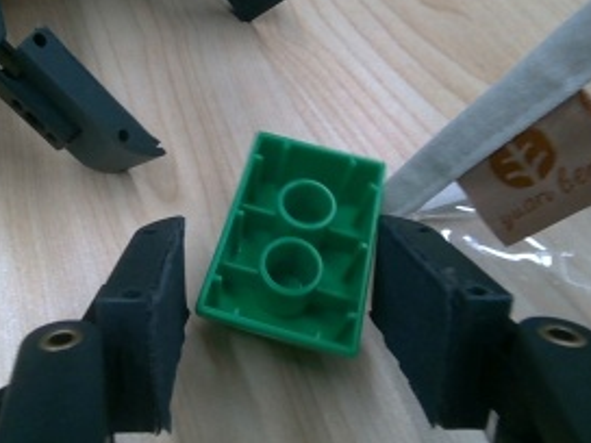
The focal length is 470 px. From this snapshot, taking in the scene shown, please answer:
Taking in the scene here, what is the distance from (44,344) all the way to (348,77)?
0.438 ft

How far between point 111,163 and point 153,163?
0.02m

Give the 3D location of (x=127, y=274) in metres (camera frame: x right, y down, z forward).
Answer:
(-0.026, 0.008, 0.071)

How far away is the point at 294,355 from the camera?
111 mm

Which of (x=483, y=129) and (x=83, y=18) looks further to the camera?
(x=83, y=18)

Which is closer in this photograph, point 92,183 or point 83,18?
point 92,183

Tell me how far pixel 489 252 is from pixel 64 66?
117 millimetres

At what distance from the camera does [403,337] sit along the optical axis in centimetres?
8.7

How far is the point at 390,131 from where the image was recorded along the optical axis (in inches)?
6.05

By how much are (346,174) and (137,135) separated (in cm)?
5.1

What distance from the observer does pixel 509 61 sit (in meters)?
0.18

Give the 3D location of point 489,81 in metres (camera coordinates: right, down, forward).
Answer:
(0.067, -0.049, 0.172)

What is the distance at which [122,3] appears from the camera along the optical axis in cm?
16.9

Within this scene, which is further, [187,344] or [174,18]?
[174,18]

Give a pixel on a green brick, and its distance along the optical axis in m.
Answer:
(292,246), 0.088 m

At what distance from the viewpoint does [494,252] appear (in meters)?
0.13

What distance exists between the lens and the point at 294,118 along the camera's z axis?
0.495 ft

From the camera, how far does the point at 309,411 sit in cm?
10.5
